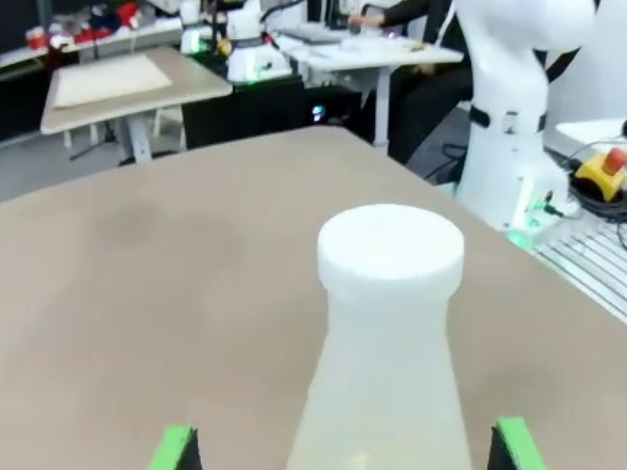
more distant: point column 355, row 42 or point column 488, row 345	point column 355, row 42
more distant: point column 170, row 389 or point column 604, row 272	point column 604, row 272
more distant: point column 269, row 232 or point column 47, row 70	point column 47, row 70
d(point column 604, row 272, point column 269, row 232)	48.8 centimetres
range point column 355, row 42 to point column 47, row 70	294.7 centimetres
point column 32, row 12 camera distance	351.6 centimetres
